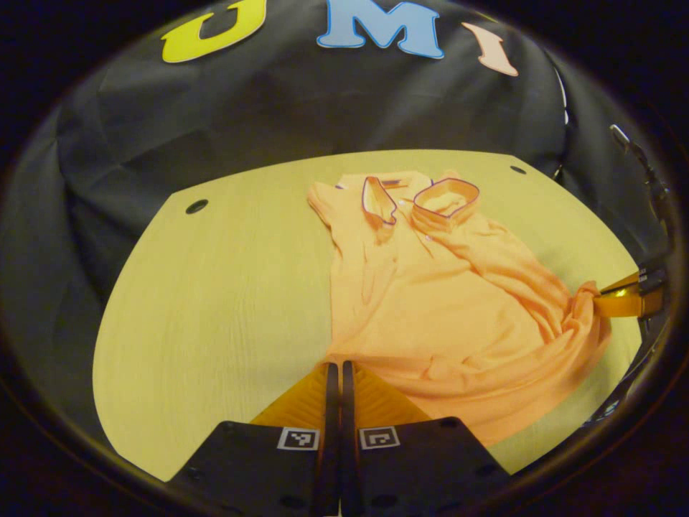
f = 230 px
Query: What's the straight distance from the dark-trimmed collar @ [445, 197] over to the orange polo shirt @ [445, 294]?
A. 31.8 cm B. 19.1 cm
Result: B. 19.1 cm
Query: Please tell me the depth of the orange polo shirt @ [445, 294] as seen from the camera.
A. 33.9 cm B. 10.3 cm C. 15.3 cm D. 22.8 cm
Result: D. 22.8 cm
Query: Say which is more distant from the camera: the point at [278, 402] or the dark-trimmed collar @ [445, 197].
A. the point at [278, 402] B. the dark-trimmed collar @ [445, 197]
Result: B. the dark-trimmed collar @ [445, 197]
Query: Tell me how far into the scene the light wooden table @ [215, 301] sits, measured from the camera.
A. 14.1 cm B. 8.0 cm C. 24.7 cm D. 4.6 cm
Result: C. 24.7 cm
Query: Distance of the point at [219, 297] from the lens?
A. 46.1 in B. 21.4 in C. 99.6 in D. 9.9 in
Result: D. 9.9 in
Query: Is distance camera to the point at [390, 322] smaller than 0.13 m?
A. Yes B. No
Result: B. No
